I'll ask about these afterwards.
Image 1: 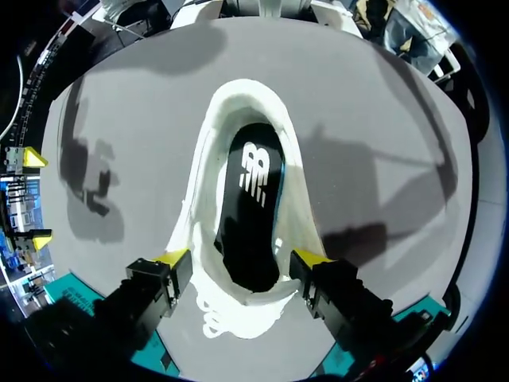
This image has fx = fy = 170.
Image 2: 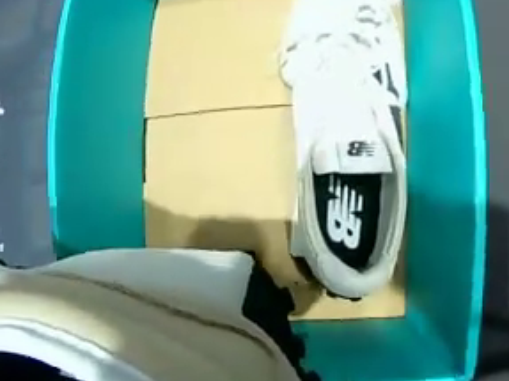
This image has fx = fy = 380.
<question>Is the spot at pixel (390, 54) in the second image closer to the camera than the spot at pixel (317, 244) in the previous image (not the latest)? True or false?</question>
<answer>False.</answer>
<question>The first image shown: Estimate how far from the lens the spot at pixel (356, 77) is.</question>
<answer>18.2 cm.</answer>
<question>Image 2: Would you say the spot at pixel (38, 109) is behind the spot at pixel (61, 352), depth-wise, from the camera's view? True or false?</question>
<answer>True.</answer>
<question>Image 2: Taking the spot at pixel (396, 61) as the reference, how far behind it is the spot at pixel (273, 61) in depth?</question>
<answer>7.6 cm.</answer>
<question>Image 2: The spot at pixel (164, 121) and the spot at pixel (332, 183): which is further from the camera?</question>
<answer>The spot at pixel (164, 121).</answer>
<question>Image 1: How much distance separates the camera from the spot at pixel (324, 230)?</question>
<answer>20.1 cm.</answer>
